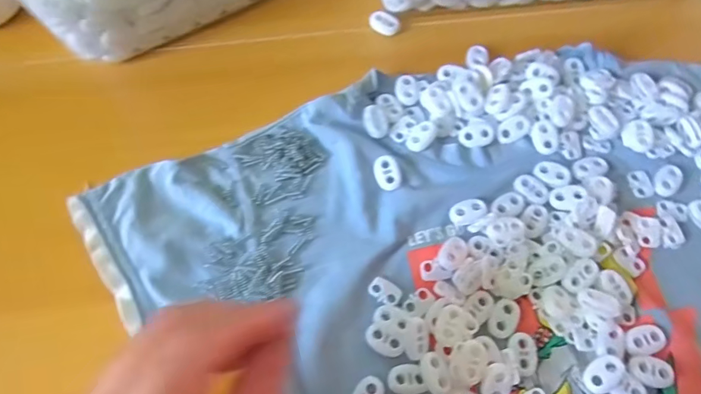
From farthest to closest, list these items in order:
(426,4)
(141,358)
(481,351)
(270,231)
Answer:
1. (426,4)
2. (270,231)
3. (481,351)
4. (141,358)

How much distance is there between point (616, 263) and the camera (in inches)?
10.15

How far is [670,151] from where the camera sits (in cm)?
28.4

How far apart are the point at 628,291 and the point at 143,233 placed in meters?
0.277

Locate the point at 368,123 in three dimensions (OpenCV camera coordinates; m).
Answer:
(0.012, -0.047, 0.295)

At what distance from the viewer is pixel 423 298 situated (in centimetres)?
25.6

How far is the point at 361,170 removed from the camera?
0.286 m

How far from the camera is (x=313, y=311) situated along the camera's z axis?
0.254m

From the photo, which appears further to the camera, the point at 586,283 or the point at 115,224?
the point at 115,224

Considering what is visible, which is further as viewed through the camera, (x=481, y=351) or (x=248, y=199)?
(x=248, y=199)

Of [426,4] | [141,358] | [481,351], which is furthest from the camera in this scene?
[426,4]

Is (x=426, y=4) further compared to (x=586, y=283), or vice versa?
(x=426, y=4)

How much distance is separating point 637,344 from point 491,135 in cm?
14.6

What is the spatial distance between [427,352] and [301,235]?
9.8 centimetres

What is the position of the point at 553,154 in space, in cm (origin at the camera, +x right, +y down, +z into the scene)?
(13.0, -2.7, 28.7)

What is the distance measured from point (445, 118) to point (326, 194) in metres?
0.093

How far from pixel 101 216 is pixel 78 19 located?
0.124 metres

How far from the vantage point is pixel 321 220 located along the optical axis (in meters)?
0.278

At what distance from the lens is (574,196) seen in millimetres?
271

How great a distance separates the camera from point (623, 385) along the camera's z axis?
0.228m

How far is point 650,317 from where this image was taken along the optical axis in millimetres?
242

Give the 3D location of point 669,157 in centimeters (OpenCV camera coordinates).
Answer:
(20.4, -2.5, 28.4)

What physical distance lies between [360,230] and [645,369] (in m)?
0.171
